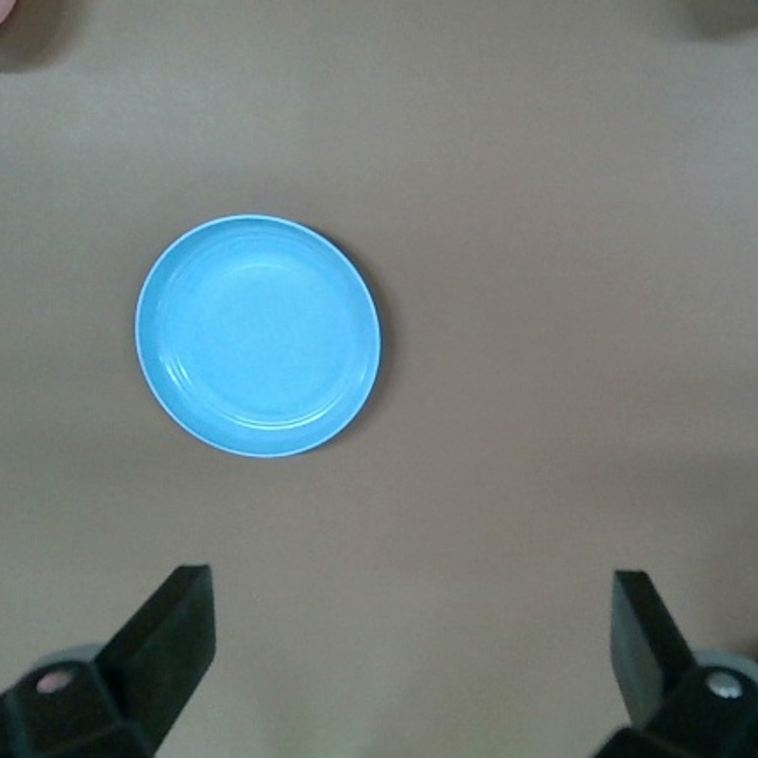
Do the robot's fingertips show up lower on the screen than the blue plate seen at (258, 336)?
Yes
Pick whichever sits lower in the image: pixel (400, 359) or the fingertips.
The fingertips
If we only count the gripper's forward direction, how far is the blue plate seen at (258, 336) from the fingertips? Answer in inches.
Around 15.9 inches
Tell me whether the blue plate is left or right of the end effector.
Left
